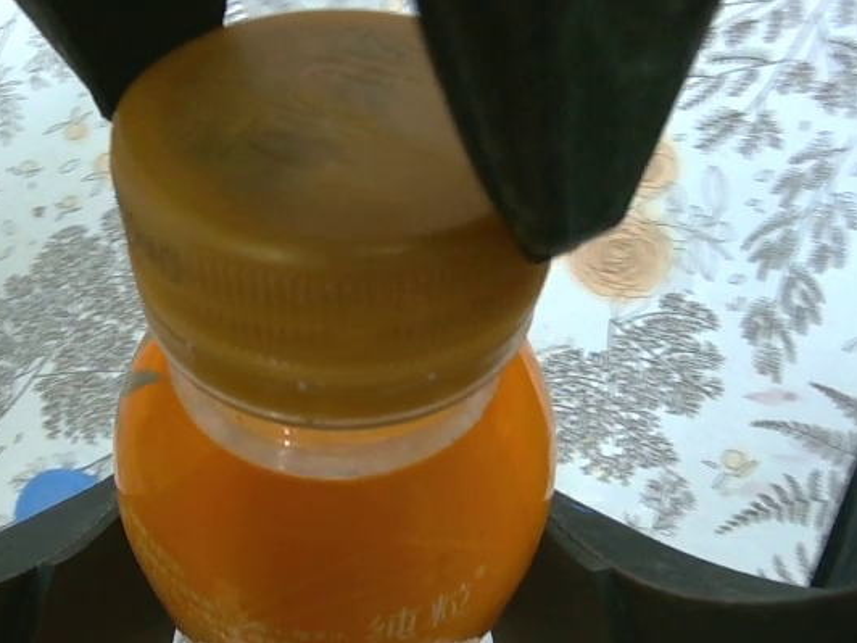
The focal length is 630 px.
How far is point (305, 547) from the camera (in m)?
0.069
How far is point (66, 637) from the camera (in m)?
0.077
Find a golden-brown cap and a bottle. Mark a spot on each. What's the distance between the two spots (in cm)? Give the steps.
Golden-brown cap: pixel (331, 271), depth ≈ 4.6 cm
Bottle: pixel (335, 461), depth ≈ 6.5 cm
Offset across the image ≈ 1.6 cm
Depth offset = 6.5 - 4.6 = 1.9 cm
Total distance = sqrt(offset across the image^2 + depth offset^2) = sqrt(1.6^2 + 1.9^2) = 2.5 cm
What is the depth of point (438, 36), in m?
0.032
